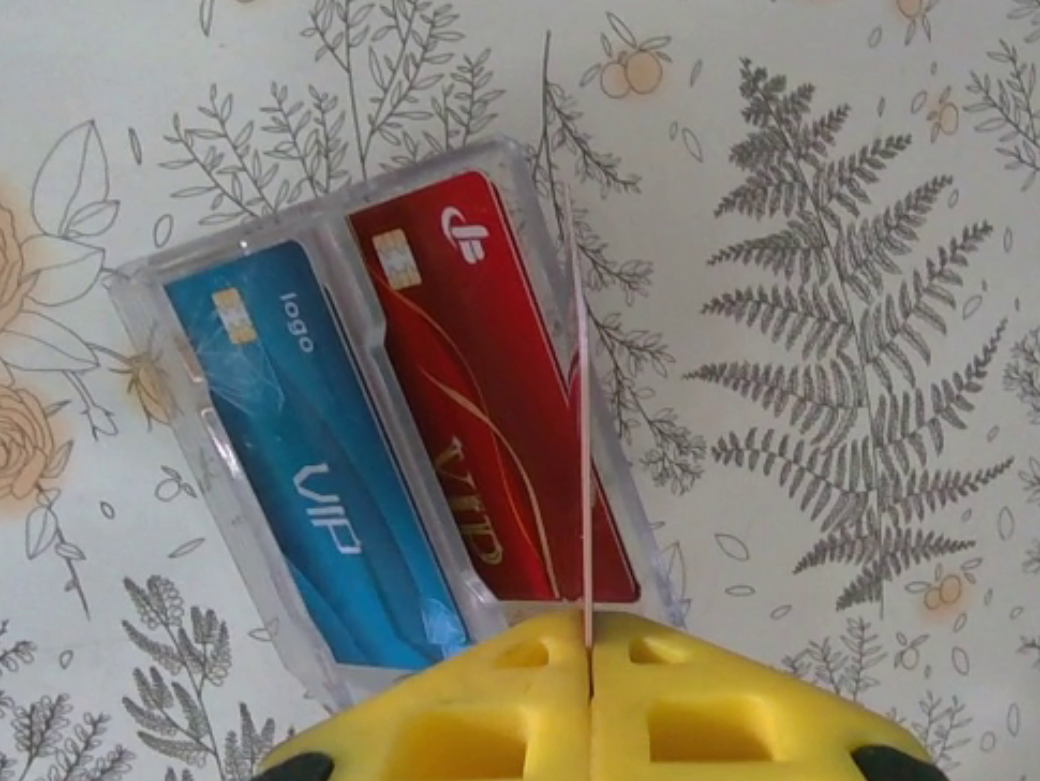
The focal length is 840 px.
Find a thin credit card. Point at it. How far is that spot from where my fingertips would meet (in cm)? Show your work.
Where the fingertips would meet: pixel (589, 653), depth ≈ 9.3 cm
Thin credit card: pixel (470, 346), depth ≈ 14.5 cm
Forward = object depth − fingertip depth = 14.5 − 9.3 = 5.2 cm
Right of the fingertips ≈ -2.0 cm
Down from the fingertips ≈ -3.3 cm
Straight-line distance = √(forward² + right² + down²) = √(5.2² + (-2.0)² + (-3.3)²) = 6.5 cm
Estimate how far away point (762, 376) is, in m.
0.228
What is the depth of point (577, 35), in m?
0.203
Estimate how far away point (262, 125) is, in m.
0.187
